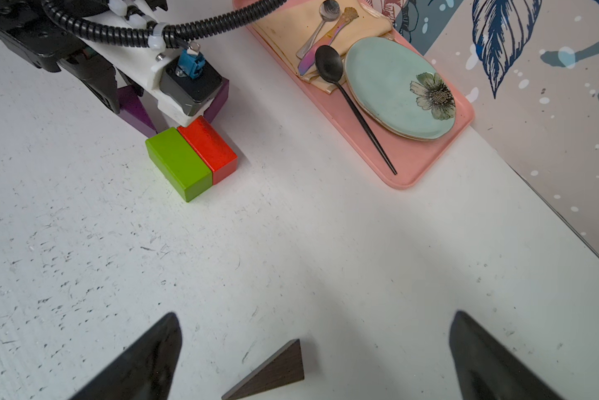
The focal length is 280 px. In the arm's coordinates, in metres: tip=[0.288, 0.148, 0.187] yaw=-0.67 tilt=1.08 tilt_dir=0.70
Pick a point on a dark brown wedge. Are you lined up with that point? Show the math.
Dark brown wedge: at (270, 374)
Going straight down, the gripper lands at: (245, 346)
Gap right in the image ≈ 0.016 m
Gap up in the image ≈ -0.018 m
Image right, in the arm's axes = (cos(yaw), sin(yaw)) = (cos(-0.67), sin(-0.67)) = (0.784, -0.621)
Image up, in the arm's axes = (-sin(yaw), cos(yaw)) = (0.621, 0.784)
Move = gap right · image right + gap up · image up = 0.016 · (0.784, -0.621) + (-0.018) · (0.621, 0.784) = (0.001, -0.024) m
Target = tip + move = (0.288, 0.148) + (0.001, -0.024) = (0.289, 0.124) m
Length of the move = √(0.001² + (-0.024)²) = 0.024 m
Lined up (within 0.02 m)? 0.024 ≥ 0.02, so no
